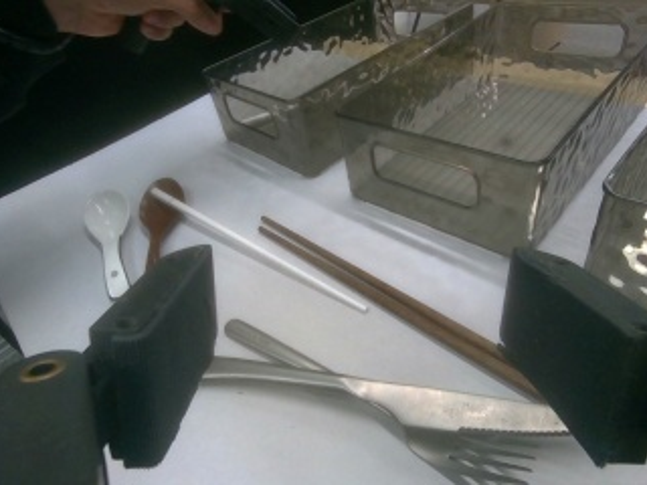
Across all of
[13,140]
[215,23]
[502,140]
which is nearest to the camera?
[215,23]

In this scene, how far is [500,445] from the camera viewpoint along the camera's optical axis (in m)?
0.194

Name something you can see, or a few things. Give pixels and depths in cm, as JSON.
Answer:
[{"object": "fork", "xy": [461, 457], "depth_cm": 19.8}, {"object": "knife", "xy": [417, 399], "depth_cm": 21.4}]

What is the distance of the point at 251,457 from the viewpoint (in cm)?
22.3

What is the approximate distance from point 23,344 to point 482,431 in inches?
12.29

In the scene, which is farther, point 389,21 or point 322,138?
point 389,21

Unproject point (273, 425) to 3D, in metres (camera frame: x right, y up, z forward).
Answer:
(-0.027, -0.098, 0.234)

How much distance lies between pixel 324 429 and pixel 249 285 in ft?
0.400

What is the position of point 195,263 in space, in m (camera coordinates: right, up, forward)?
(-0.026, -0.004, 0.088)

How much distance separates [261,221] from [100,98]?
87.9 cm

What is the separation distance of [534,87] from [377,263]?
0.924 feet

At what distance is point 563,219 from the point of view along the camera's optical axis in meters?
0.305

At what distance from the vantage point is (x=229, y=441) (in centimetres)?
23.2

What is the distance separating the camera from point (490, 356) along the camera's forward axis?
0.237 metres

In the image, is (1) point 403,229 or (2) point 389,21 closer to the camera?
(1) point 403,229

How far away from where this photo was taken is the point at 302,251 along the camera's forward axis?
330 mm

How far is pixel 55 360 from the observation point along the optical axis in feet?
0.214

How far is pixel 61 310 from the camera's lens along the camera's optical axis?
1.090 feet
